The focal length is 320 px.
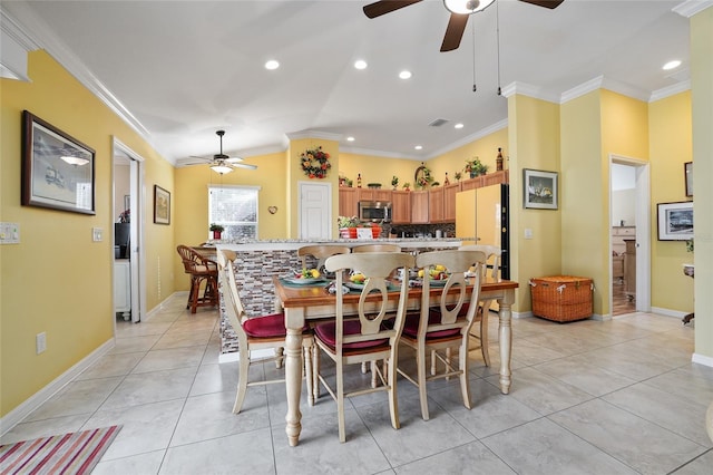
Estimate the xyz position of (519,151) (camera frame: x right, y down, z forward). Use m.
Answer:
(2.15, -1.14, 4.18)

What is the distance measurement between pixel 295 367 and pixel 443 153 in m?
6.15

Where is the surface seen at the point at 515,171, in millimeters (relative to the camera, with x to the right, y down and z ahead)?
(2100, -877, 4195)

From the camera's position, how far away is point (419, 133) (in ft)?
19.0

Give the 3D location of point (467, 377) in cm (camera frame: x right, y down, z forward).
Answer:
(71, 90, 204)

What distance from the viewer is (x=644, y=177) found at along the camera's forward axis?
14.4ft

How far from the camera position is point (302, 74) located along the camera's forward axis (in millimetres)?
3400

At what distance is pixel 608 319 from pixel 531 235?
4.58 ft

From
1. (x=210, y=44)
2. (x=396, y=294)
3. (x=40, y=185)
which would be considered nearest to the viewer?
(x=396, y=294)

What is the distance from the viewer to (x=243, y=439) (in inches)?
67.2

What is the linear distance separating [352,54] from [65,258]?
10.0 ft

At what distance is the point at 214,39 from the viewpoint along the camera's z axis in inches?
102

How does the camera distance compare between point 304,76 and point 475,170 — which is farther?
point 475,170

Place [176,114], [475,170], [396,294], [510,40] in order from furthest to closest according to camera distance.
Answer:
1. [475,170]
2. [176,114]
3. [510,40]
4. [396,294]

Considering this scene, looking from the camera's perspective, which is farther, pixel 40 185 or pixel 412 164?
pixel 412 164

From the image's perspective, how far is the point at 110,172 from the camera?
3.26 metres

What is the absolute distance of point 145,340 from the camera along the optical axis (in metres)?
3.40

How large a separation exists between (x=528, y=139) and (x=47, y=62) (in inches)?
194

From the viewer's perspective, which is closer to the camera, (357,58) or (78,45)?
(78,45)

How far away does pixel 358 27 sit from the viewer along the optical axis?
2754 mm

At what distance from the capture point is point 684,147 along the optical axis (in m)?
4.03

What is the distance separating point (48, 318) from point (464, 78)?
4567mm

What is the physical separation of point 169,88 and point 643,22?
4576 millimetres
